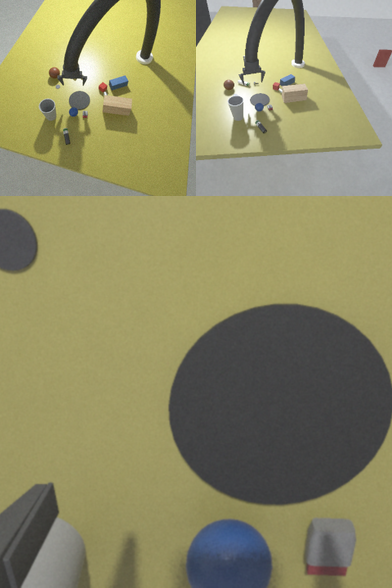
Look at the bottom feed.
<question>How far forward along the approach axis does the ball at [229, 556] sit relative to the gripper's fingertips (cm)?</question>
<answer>6.1 cm along the approach axis.</answer>
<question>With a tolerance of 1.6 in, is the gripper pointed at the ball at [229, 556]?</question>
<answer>No.</answer>
